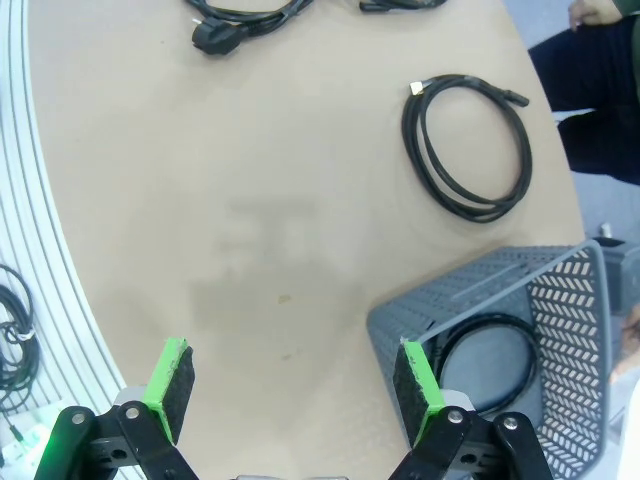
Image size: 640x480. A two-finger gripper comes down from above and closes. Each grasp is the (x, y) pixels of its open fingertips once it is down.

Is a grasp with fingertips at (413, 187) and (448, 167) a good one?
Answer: Yes

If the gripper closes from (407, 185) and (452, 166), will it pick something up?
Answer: Yes

